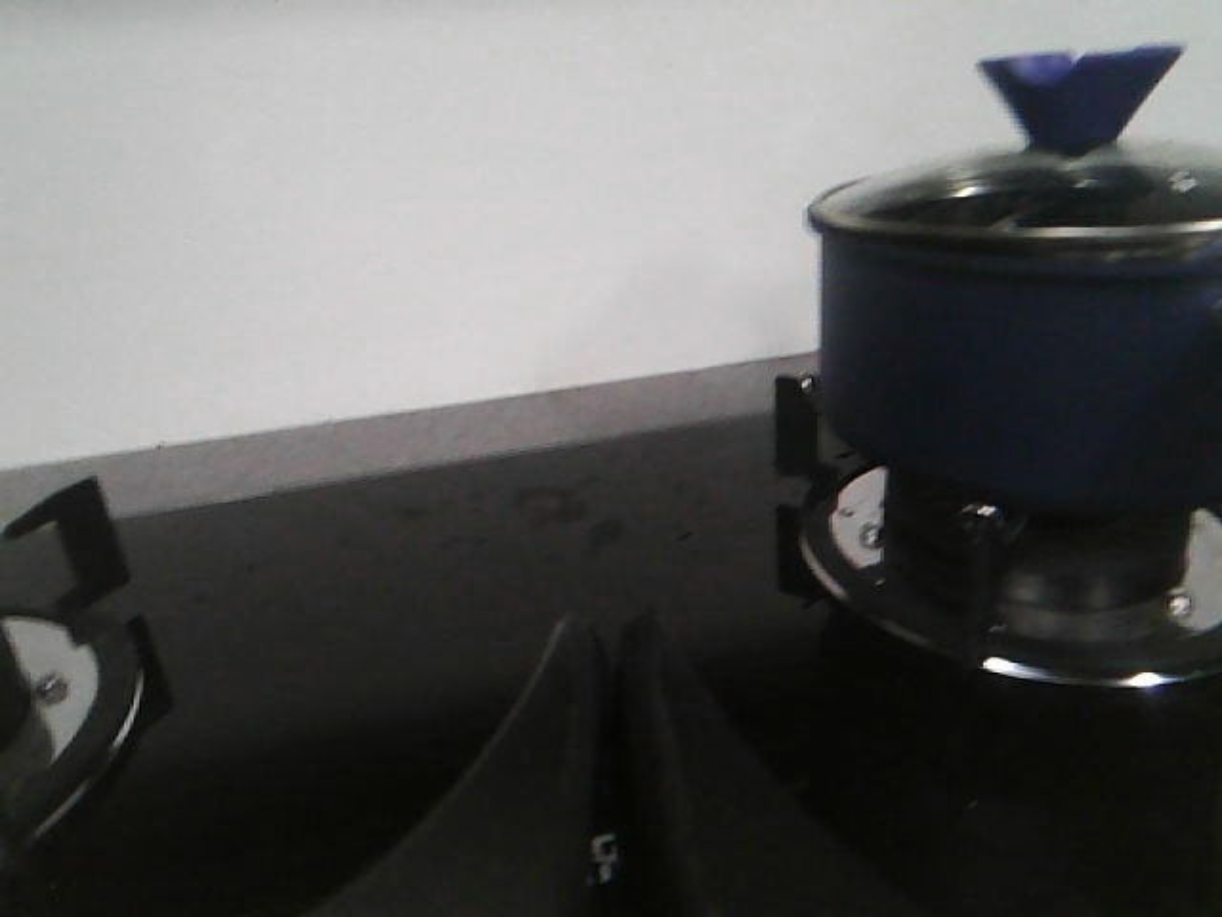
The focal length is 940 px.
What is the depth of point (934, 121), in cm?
59.1
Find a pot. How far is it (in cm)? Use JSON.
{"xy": [1020, 354], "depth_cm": 28.5}
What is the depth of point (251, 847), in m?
0.276
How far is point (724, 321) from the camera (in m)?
0.615
